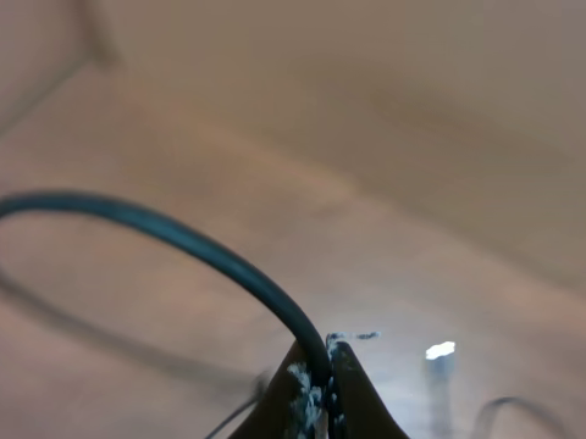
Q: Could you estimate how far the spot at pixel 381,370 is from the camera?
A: 20.2 inches.
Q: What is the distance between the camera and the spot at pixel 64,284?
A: 21.2 inches.
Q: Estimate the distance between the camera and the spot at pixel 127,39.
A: 24.4 inches.
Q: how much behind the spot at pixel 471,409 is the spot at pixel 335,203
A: 5.4 inches.
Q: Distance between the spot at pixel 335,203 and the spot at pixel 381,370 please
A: 10.2 inches.
